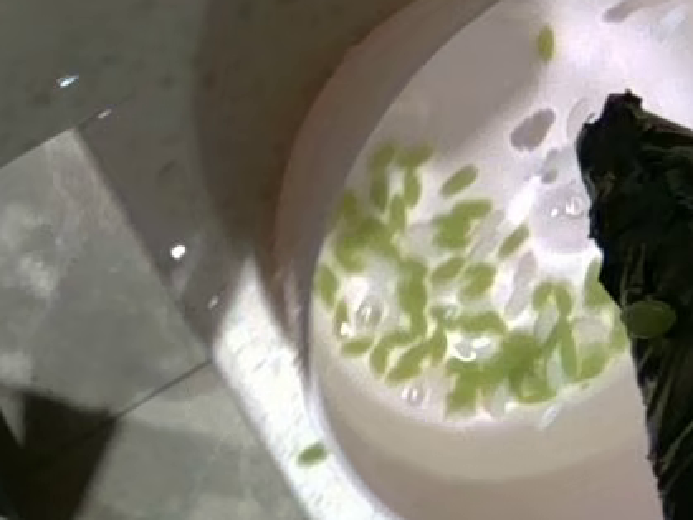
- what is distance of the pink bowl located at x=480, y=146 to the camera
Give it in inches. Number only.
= 9.7
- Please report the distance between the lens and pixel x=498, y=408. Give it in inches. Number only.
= 10.6
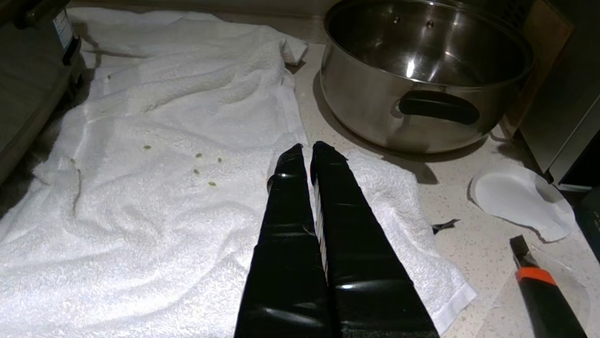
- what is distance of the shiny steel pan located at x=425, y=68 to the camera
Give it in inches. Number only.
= 23.3
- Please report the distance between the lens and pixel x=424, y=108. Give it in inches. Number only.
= 14.8
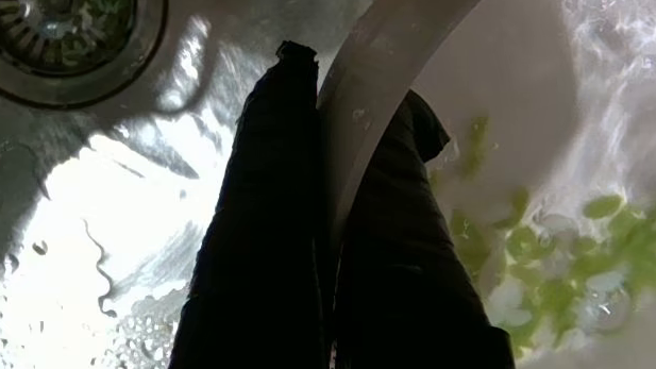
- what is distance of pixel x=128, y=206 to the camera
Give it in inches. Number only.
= 15.4
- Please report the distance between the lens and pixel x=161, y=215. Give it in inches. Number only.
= 15.8
